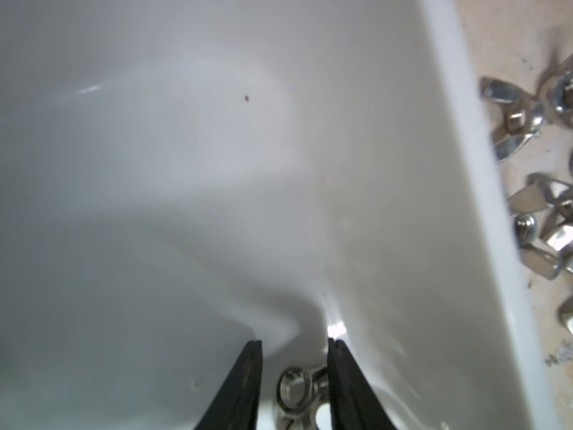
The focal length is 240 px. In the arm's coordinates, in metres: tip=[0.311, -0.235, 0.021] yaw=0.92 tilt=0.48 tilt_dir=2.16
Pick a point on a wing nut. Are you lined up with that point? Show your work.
Wing nut: pixel (296, 392)
Going straight down, the gripper lands at: (299, 346)
Gap right in the image ~ -0.003 m
Gap up in the image ~ -0.013 m
Image right, in the arm's axes = (cos(yaw), sin(yaw)) = (cos(0.92), sin(0.92)) = (0.606, 0.796)
Image up, in the arm's axes = (-sin(yaw), cos(yaw)) = (-0.796, 0.606)
Move = gap right * image right + gap up * image up = -0.003 * (0.606, 0.796) + (-0.013) * (-0.796, 0.606) = (0.009, -0.010) m
New position = tip + move = (0.311, -0.235) + (0.009, -0.010) = (0.320, -0.245) m
Distance to move = sqrt(0.009**2 + (-0.010)**2) = 0.013 m
Lined up (within 0.02 m)? 0.013 < 0.02, so yes
